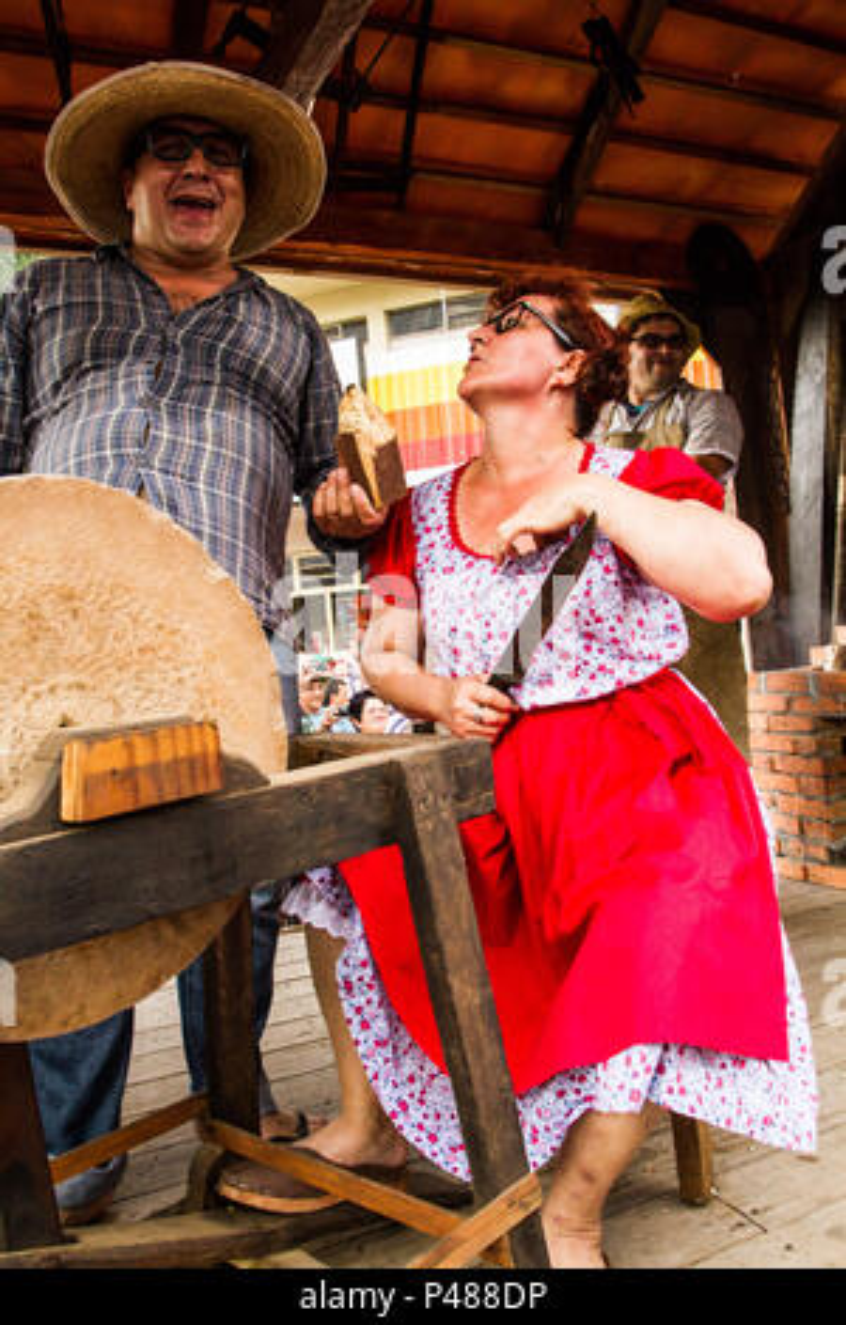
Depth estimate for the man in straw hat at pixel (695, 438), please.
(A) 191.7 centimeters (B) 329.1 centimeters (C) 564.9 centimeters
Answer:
(B) 329.1 centimeters
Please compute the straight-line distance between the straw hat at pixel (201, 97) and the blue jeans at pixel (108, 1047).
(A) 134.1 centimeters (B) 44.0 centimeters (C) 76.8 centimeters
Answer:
(A) 134.1 centimeters
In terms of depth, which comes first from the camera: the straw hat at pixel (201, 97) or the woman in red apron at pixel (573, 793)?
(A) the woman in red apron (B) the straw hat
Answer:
(A) the woman in red apron
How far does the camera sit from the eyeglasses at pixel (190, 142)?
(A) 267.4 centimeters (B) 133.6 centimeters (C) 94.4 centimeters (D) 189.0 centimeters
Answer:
(D) 189.0 centimeters
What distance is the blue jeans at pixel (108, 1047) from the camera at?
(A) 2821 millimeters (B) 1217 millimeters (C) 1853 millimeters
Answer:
(C) 1853 millimeters
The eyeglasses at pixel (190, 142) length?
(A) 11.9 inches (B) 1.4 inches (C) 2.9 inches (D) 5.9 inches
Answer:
(D) 5.9 inches
